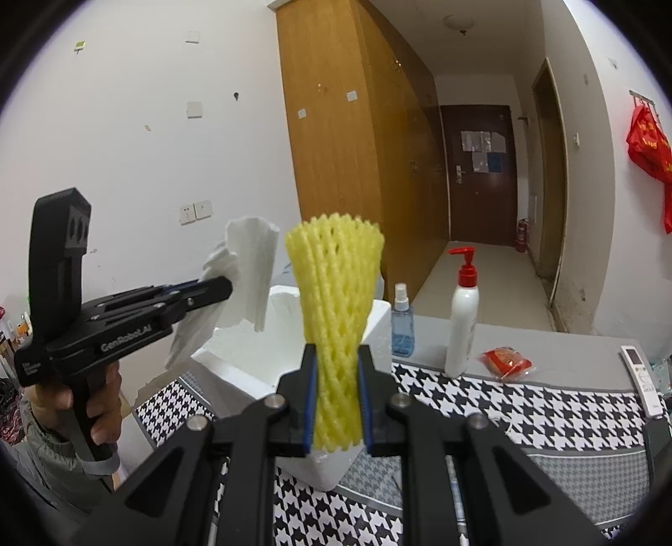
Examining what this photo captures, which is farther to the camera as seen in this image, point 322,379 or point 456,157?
point 456,157

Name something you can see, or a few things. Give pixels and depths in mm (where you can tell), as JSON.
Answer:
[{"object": "white remote", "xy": [641, 378]}, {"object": "foam box", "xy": [374, 319]}, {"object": "yellow foam net sleeve", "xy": [336, 294]}, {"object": "white pump bottle", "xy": [462, 319], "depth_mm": 318}, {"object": "blue spray bottle", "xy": [402, 324], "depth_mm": 415}, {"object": "paper towel", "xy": [248, 269], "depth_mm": 202}]

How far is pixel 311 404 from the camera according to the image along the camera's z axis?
80mm

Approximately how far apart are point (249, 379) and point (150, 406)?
35.4 centimetres

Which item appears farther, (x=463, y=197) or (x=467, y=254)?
(x=463, y=197)

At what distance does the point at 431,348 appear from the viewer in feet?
1.428

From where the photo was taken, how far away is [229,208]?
4.007 feet

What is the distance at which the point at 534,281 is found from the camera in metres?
2.073

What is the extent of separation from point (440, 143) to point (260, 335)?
347.3cm

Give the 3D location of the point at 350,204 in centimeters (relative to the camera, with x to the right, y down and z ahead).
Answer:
(7.9, -48.3, 147.4)

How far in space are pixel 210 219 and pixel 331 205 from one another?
739 millimetres

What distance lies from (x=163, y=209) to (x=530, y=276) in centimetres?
311.1

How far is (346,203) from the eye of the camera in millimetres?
1482

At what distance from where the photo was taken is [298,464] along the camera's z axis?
0.665 ft

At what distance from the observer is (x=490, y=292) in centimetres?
204.1

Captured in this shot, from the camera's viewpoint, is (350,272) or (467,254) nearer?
(350,272)

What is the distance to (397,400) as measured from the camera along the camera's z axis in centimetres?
7.5

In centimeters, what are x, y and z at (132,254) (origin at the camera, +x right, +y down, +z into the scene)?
(-85.5, -13.1, 82.4)
